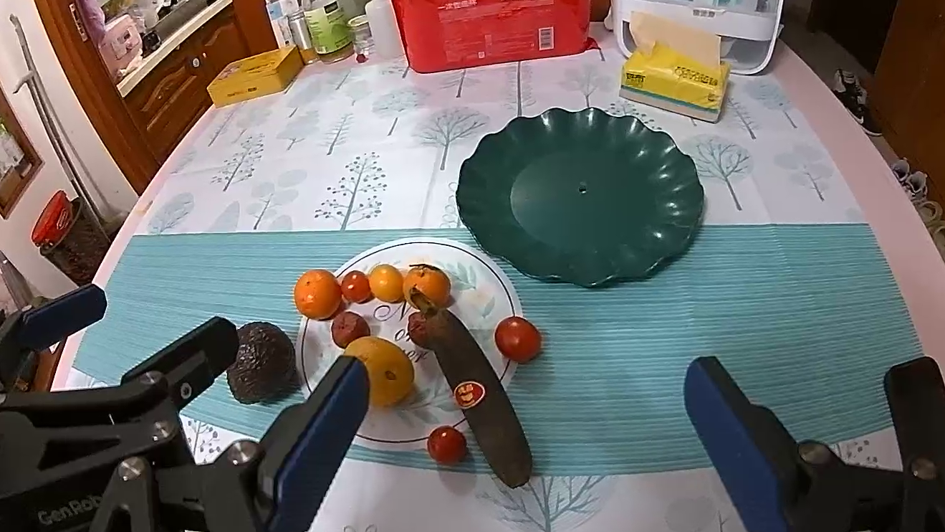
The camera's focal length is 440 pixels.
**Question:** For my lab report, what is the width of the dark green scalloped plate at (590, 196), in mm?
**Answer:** 239

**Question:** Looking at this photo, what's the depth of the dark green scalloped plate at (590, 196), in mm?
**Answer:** 429

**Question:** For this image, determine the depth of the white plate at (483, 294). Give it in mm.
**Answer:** 372

